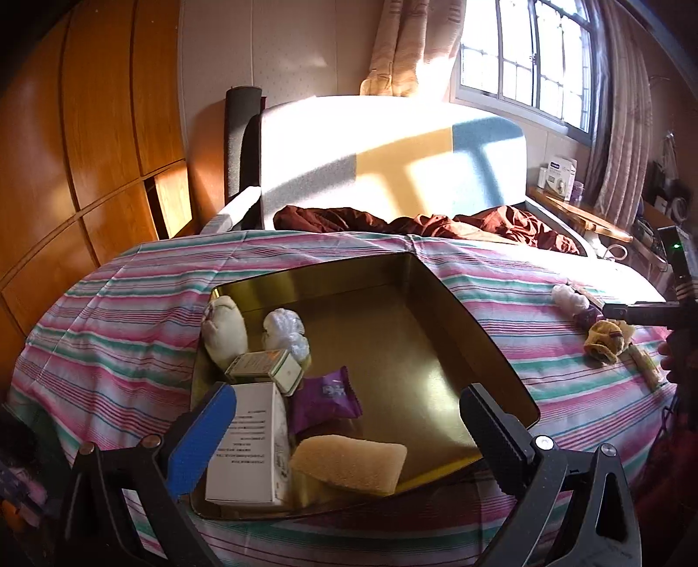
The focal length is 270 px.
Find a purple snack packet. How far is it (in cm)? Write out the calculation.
Pixel: (326, 398)
Edge pixels: (290, 407), (353, 391)
Span in pixels = sqrt((353 - 290)^2 + (407 - 391)^2) = 65 px
Physical span ≈ 5.6 cm
Depth = focal length * physical span / span in pixels = 270 * 5.6 / 65 = 23.3 cm
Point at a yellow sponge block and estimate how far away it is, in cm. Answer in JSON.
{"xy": [360, 465], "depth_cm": 14.3}
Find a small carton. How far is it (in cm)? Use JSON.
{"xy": [279, 367], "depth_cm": 21.4}
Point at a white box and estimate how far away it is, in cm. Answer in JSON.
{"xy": [248, 467], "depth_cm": 14.5}
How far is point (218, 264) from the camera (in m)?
0.465
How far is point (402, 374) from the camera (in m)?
0.273
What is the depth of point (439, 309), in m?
0.322
